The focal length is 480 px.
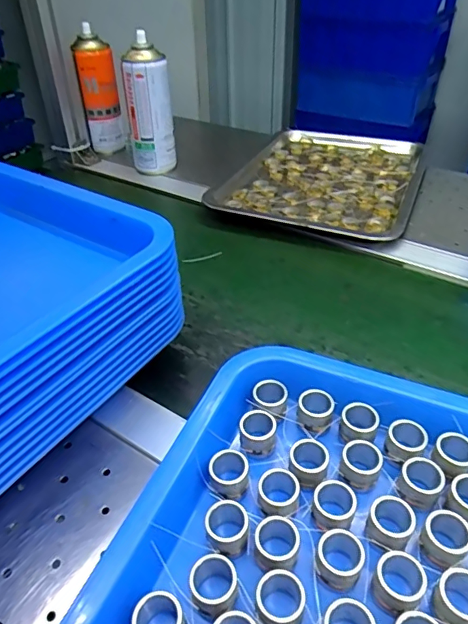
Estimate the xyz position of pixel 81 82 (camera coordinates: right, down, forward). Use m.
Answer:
(-0.224, -0.338, 0.712)

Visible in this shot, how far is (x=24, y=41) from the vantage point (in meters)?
1.47

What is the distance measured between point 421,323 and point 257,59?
65.06 inches

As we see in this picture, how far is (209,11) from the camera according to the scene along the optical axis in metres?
1.79

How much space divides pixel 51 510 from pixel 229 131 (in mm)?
1338

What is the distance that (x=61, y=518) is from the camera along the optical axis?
0.31m

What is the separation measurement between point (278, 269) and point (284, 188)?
17.8 centimetres

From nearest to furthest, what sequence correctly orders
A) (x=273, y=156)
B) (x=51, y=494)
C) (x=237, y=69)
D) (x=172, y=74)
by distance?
(x=51, y=494) → (x=273, y=156) → (x=172, y=74) → (x=237, y=69)

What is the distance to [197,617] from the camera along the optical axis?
0.25 meters

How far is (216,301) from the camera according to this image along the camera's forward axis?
0.49 meters

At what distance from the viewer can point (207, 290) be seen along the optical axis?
0.50m

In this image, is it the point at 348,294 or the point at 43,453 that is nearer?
the point at 43,453

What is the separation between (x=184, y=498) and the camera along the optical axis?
297 millimetres

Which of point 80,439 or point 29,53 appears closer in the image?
point 80,439

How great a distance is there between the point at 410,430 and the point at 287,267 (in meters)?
0.25

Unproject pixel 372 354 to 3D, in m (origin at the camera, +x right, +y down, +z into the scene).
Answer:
(0.122, 0.037, 0.424)

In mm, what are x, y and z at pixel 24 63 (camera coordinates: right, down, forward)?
(-637, -754, 1472)

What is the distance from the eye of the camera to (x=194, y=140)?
4.737 feet

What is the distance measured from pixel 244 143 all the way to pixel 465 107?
89.0cm

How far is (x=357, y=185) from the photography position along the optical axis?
661 millimetres

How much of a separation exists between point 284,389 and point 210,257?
0.25m

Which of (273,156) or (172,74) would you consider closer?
(273,156)

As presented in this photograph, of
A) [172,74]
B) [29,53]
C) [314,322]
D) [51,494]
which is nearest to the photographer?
[51,494]
